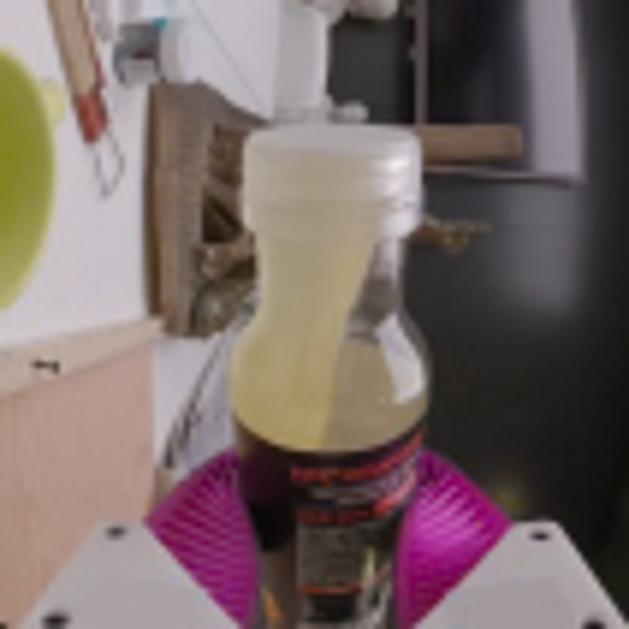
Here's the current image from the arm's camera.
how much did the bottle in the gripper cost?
can't tell from the photo
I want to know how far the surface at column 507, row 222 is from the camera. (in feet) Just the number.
8.1
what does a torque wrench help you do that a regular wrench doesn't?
it lets you tighten a bolt to a specific amount of torque.
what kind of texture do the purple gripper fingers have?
they're covered in thin, closely spaced ridges.
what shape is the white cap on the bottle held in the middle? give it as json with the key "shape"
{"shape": "cylindrical"}
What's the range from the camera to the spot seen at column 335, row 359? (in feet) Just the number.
0.3
